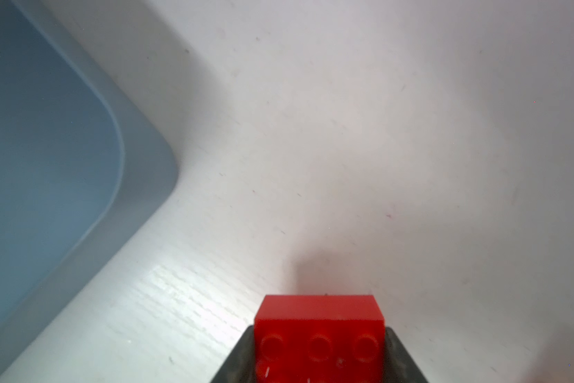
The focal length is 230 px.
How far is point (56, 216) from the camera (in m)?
0.12
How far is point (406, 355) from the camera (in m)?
0.08
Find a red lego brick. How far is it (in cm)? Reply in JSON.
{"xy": [319, 335], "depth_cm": 7.9}
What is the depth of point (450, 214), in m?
0.12
